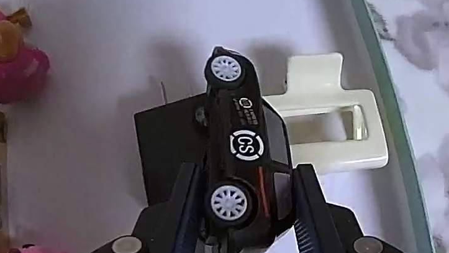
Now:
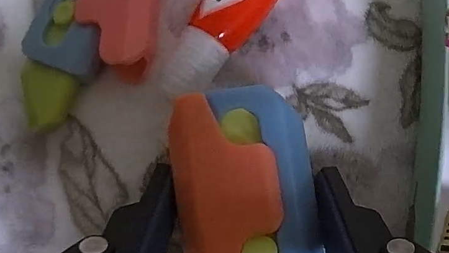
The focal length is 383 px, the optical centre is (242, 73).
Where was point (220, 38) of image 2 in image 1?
out of view
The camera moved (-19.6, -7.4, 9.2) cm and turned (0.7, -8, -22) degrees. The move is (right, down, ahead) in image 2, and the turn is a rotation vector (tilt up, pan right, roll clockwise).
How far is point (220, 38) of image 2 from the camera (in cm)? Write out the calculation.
Match in image 1: out of view, so can't triangulate
Depth by eye: about 13.3 cm
